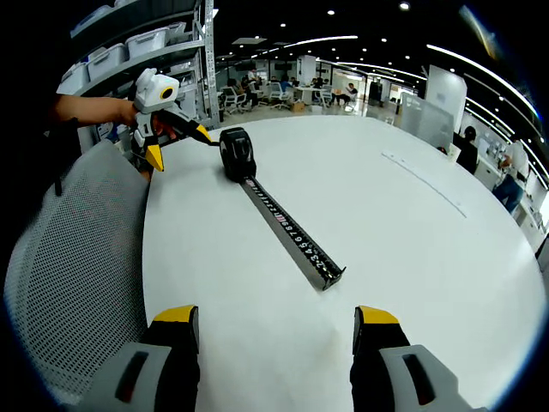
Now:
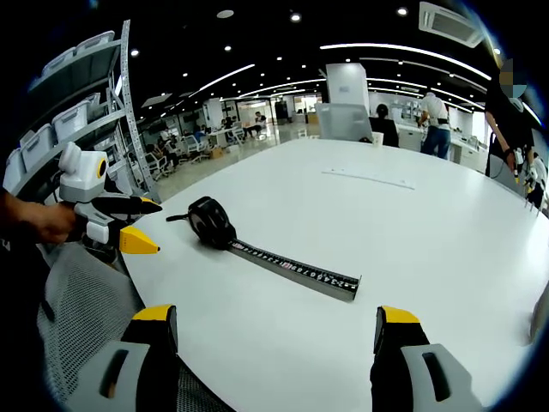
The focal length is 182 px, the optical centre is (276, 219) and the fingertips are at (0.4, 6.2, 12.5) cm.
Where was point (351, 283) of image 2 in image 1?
[330, 270]
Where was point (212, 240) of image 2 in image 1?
[229, 168]
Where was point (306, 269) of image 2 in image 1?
[296, 230]
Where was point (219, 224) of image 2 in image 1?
[239, 155]
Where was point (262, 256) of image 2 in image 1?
[264, 199]
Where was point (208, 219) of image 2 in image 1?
[231, 147]
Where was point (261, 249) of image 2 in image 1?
[268, 193]
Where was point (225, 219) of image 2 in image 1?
[248, 152]
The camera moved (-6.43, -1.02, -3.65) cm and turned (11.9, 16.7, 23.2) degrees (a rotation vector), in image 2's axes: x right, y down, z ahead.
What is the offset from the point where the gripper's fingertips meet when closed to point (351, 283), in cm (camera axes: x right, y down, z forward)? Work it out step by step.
Match in image 1: (330, 270)
Lens distortion: too large to triangulate
Depth ≈ 20.1 cm
Right of the camera ≈ 9.2 cm
Down from the camera ≈ 7.9 cm
From the fingertips = (right, down, depth) - fingertips = (9.2, 7.9, 20.1) - (0.4, 6.2, 12.5) = (8.8, 1.7, 7.6) cm
Between the fingers? no
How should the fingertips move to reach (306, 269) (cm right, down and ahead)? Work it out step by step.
Match in image 1: (296, 230)
Lens distortion: small
Without the rotation = (296, 230) rotated by (-11.9, -16.7, -23.2) degrees = (254, 270)
Parallax in x = 254 - 306 = -52 px
Pixels from centre = 254 - 276 = -22 px
Depth = (focal length * move right - pixels from centre * move ahead) / parallax = (182 * (-6.43) - (-22) * (-3.65)) / (-52) = (-1170.26 - 80.3) / (-52) = -1250.56 / (-52) = 24.0 cm
Right of the camera ≈ 4.1 cm
Down from the camera ≈ 6.8 cm
From the fingertips = (right, down, depth) - fingertips = (4.1, 6.8, 24.0) - (0.4, 6.2, 12.5) = (3.7, 0.6, 11.5) cm
Between the fingers? no
